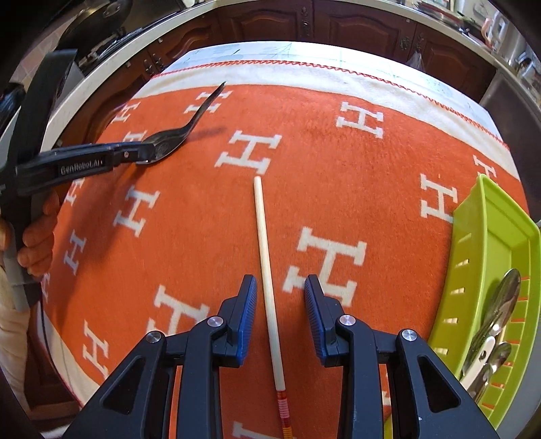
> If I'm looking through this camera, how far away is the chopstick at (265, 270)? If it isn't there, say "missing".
13.1 cm
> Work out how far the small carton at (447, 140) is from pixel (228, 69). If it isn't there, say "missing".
missing
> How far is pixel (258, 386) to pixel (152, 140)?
23.9 cm
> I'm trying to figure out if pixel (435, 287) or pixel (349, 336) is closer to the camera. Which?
pixel (349, 336)
